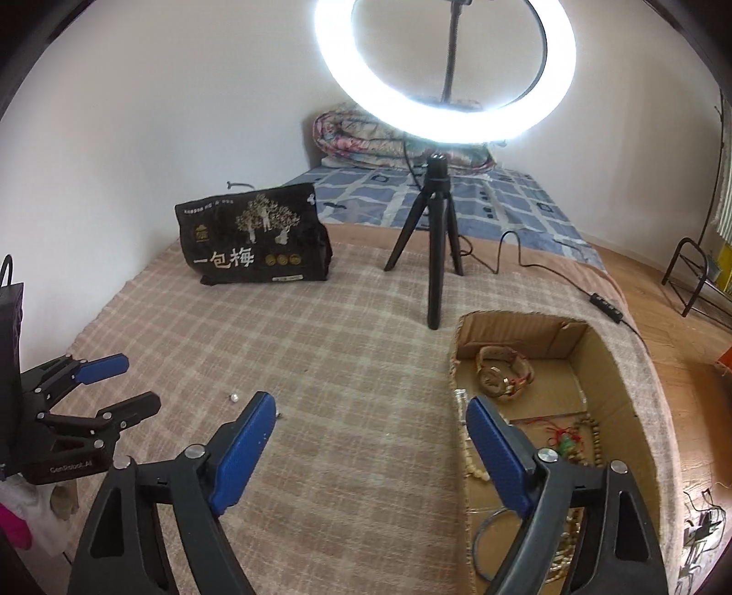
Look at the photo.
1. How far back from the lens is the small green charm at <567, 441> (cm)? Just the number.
19.3
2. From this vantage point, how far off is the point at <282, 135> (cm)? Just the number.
83.0
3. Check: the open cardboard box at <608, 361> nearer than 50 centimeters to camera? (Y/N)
Y
